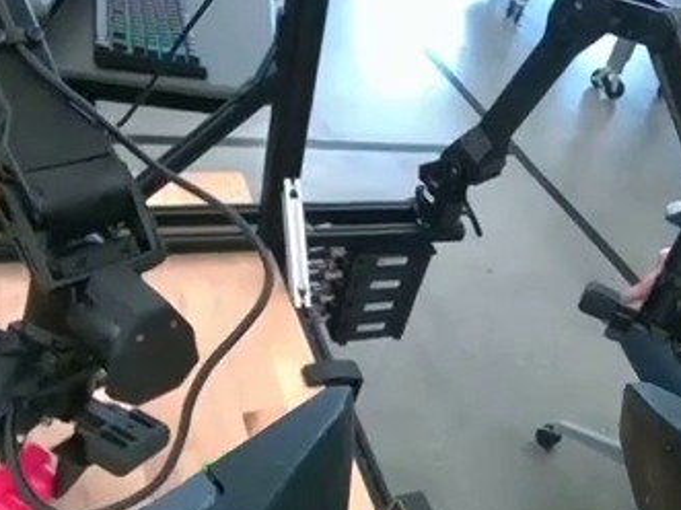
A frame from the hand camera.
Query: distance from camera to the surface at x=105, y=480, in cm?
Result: Its depth is about 57.4 centimetres.
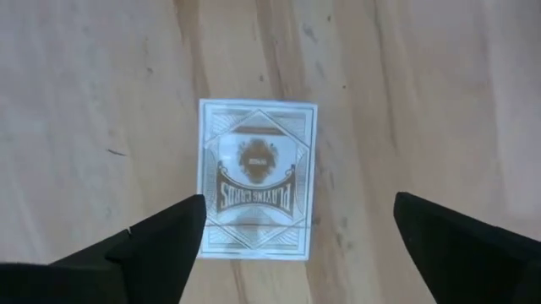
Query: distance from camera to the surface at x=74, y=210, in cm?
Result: Its depth is about 17.1 centimetres.
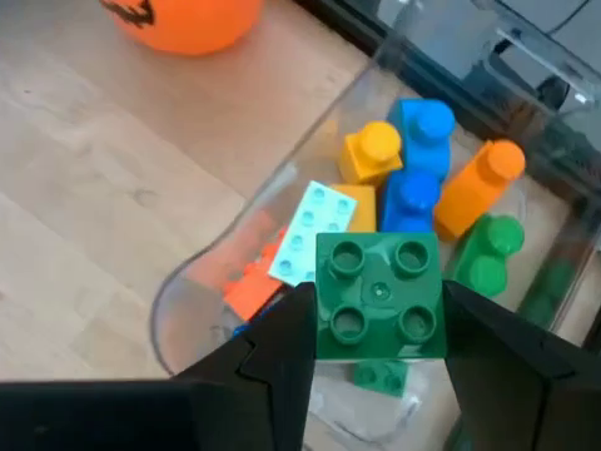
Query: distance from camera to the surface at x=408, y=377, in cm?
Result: Its depth is about 26.4 centimetres.
